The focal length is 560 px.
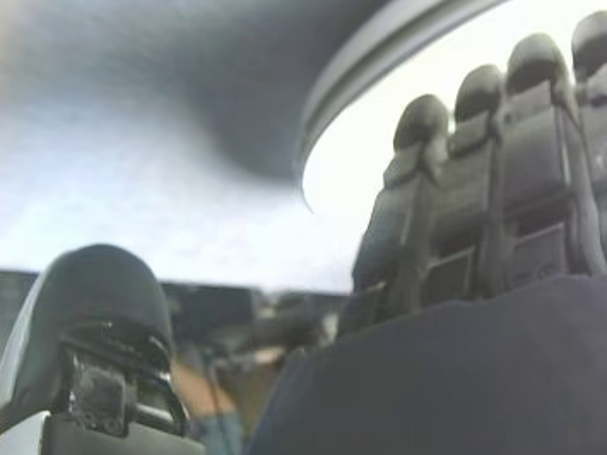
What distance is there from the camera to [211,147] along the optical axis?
23.9cm

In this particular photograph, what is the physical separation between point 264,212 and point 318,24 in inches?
5.59

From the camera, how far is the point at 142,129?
0.710 ft

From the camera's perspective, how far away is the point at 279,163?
0.27 metres

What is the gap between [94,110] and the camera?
0.657 ft

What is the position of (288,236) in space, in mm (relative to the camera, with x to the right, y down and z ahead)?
(-9, 6, 358)

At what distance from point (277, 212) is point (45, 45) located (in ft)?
0.54

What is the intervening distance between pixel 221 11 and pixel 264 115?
59mm

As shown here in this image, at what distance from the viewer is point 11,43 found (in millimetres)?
166

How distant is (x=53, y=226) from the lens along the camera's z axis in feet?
0.86

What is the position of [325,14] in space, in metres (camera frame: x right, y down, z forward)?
(0.007, -0.069, 0.184)

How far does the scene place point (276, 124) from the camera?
0.23 metres

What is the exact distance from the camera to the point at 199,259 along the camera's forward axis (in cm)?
34.7

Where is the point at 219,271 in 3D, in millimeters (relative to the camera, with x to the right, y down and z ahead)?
(-51, 28, 378)

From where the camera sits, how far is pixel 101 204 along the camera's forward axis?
258 mm
